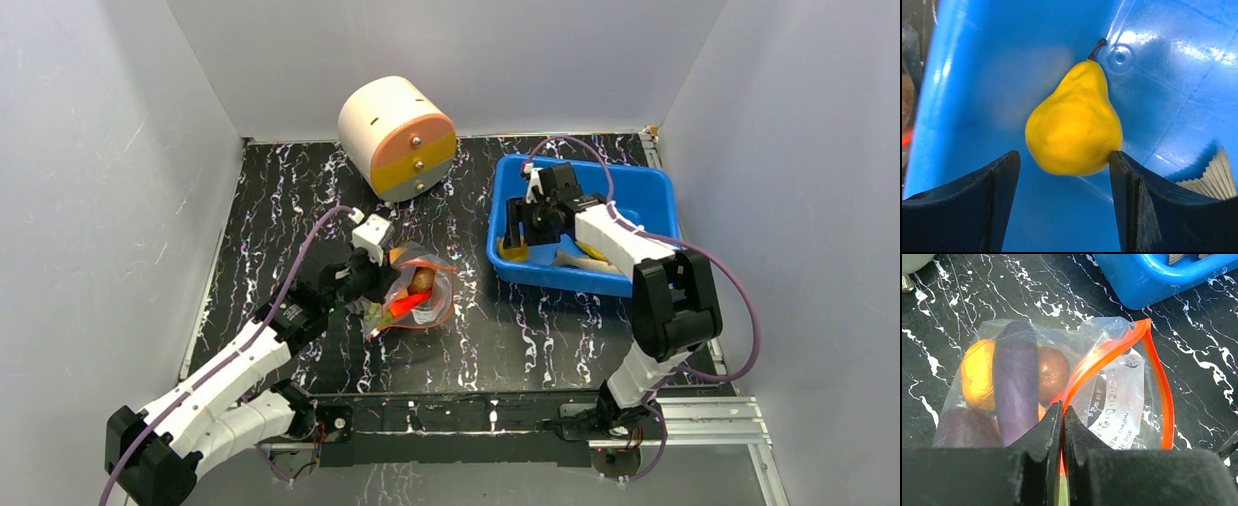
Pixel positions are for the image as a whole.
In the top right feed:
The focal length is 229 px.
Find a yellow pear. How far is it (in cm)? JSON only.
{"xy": [1074, 131], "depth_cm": 13.7}
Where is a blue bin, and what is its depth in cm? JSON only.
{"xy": [943, 105], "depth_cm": 9.6}
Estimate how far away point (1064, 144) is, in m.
0.137
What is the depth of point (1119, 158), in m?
0.125
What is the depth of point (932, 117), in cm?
9.8
